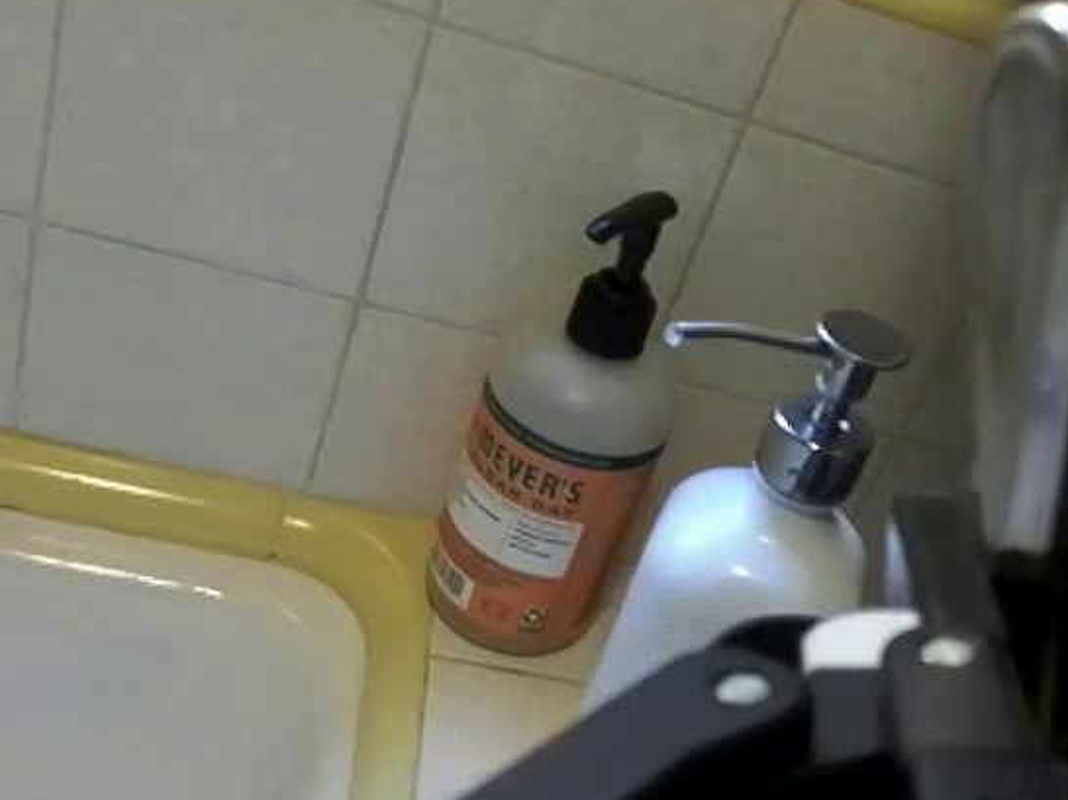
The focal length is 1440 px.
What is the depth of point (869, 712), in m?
0.126
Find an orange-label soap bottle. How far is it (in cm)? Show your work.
Position in the image: (571, 426)
Endpoints: (487, 383), (659, 455)
Size in pixels = √((659 − 487)² + (455 − 383)²) = 186 px
Actual size ≈ 6.4 cm
Distance from the camera = focal length × actual size / size in pixels = 1440 × 6.4 / 186 = 49.5 cm
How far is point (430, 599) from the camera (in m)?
0.547
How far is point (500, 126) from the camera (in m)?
0.483
